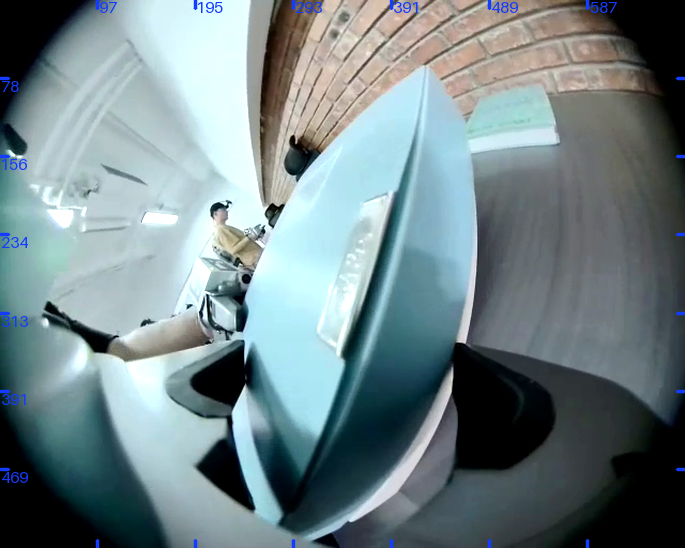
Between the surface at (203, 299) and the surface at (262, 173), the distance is 221.3 cm.
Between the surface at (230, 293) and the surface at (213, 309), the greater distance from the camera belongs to the surface at (230, 293).
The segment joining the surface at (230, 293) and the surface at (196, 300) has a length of 5.6 cm.
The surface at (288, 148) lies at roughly 99.1 cm from the camera.
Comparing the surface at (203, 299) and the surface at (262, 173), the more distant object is the surface at (262, 173).
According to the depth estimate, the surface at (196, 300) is 19.1 cm from the camera.
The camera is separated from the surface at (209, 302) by 17.9 cm.
